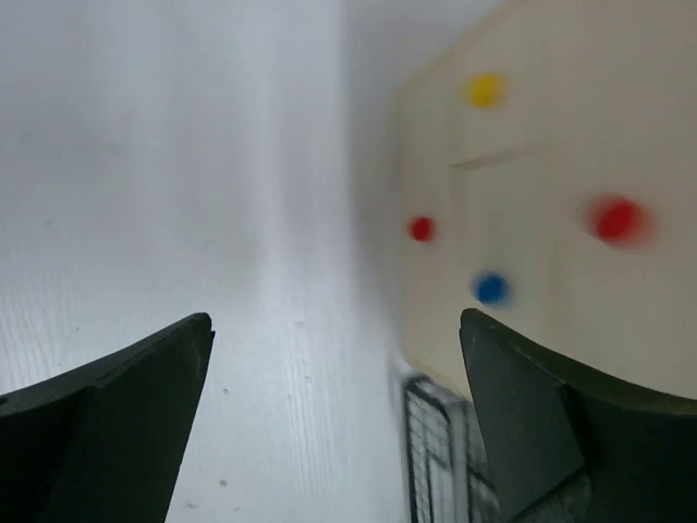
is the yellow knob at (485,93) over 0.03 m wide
No.

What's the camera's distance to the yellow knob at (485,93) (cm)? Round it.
23 cm.

